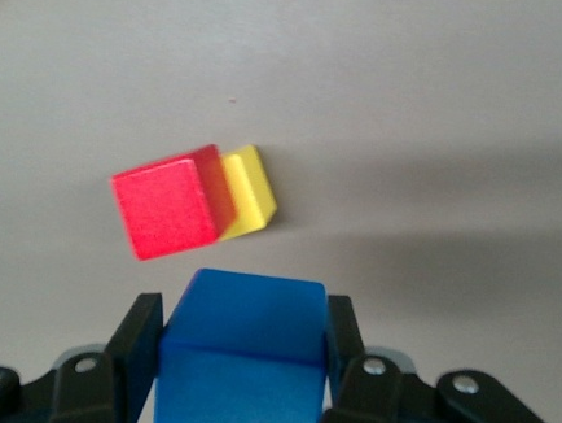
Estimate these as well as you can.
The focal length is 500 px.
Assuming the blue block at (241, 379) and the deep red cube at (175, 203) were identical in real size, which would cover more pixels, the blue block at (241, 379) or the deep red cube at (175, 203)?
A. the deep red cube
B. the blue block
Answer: B. the blue block
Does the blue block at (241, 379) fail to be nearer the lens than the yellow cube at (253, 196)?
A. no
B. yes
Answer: A. no
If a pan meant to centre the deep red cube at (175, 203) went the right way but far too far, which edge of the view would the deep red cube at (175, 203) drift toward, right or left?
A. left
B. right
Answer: B. right
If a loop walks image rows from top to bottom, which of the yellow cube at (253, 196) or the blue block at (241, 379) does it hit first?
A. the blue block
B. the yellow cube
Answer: B. the yellow cube
